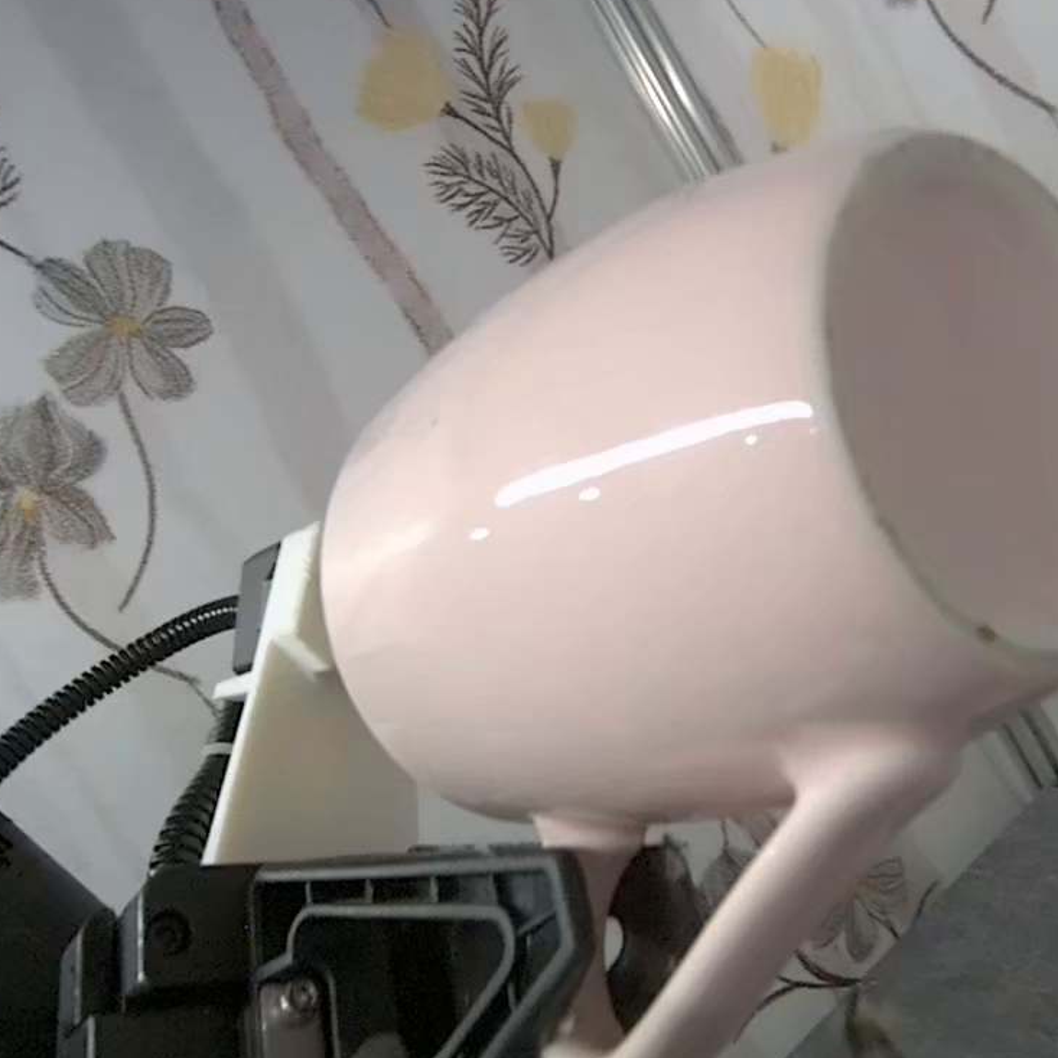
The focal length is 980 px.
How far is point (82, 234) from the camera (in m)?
0.660
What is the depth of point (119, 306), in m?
0.665
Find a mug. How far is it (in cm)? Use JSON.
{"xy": [746, 516], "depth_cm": 9.3}
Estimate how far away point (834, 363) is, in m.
0.091
